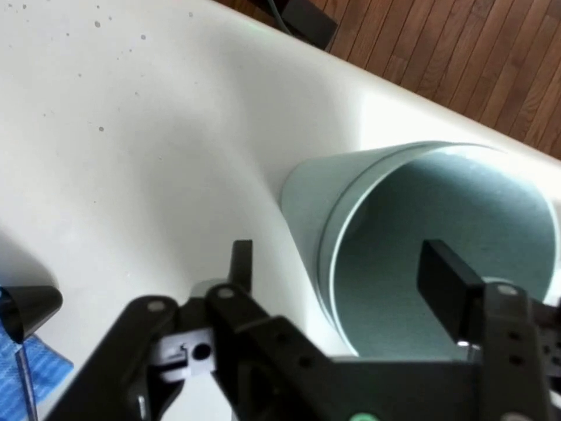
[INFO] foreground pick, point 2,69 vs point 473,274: point 473,274
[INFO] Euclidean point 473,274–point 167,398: 0.10 metres
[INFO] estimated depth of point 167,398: 0.11 metres
